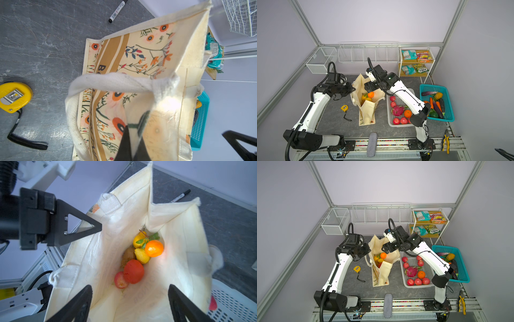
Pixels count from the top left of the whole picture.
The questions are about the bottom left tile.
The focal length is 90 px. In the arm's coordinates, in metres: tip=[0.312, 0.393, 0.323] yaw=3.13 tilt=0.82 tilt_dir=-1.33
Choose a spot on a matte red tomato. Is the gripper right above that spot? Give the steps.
Matte red tomato: at (134, 271)
Spot straight below the gripper: (146, 275)
Offset right in the image ≈ -0.040 m
Offset up in the image ≈ 0.017 m
Image right, in the arm's axes = (cos(yaw), sin(yaw)) = (cos(3.13), sin(3.13)) = (-1.000, 0.012)
Image up, in the arm's axes = (-sin(yaw), cos(yaw)) = (-0.012, -1.000)
Move = offset right * image right + offset up * image up = -0.040 * (-1.000, 0.012) + 0.017 * (-0.012, -1.000) = (0.040, -0.017) m
Target = tip + move = (0.312, 0.393) + (0.040, -0.017) = (0.352, 0.376) m
Length of the move = sqrt(0.040^2 + (-0.017)^2) = 0.043 m
Lined up (within 0.02 m)? 0.043 >= 0.02, so no
